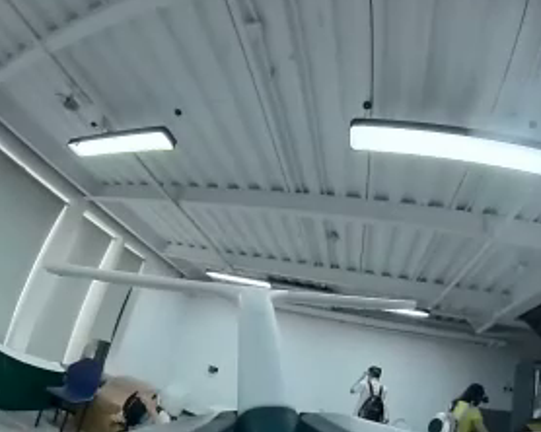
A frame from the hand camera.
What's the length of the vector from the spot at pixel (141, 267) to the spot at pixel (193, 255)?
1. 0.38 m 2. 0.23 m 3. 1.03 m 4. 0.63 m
3
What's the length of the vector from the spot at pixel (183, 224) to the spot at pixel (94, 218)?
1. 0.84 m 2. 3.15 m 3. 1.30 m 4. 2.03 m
3
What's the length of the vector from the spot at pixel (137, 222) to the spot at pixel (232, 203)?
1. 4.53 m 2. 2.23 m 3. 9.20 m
2
